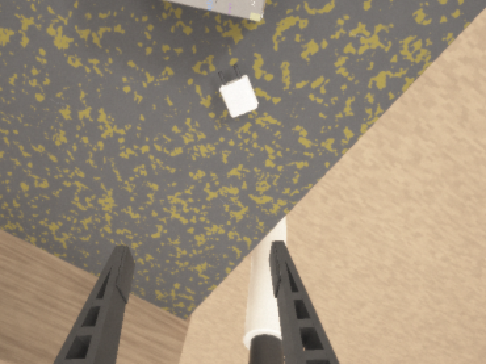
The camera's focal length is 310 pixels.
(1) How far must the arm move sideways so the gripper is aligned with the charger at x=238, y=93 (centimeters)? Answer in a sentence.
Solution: The side offset from the fingertips to the charger at x=238, y=93 works out to 3.2 centimeters right.
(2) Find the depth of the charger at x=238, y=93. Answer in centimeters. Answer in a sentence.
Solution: In camera coordinates, the charger at x=238, y=93 has a depth of 35.6 centimeters.
